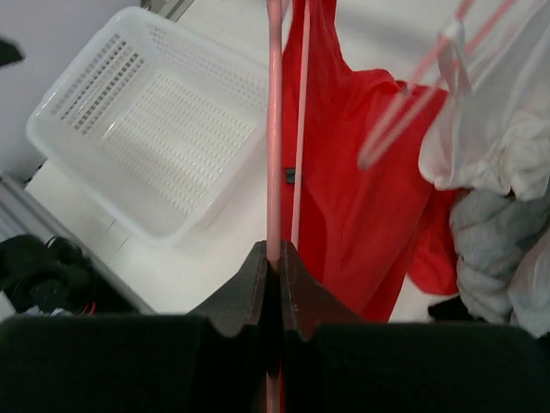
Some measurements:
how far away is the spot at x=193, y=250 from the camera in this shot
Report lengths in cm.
It's about 53.7 cm away.
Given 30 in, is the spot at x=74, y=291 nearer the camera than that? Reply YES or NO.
YES.
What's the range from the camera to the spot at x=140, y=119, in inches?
It's about 25.1 in away.
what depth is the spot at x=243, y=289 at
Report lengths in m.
Its depth is about 0.095 m.
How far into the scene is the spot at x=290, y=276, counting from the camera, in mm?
The spot at x=290, y=276 sits about 104 mm away.
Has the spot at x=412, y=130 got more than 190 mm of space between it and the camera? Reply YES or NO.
YES.
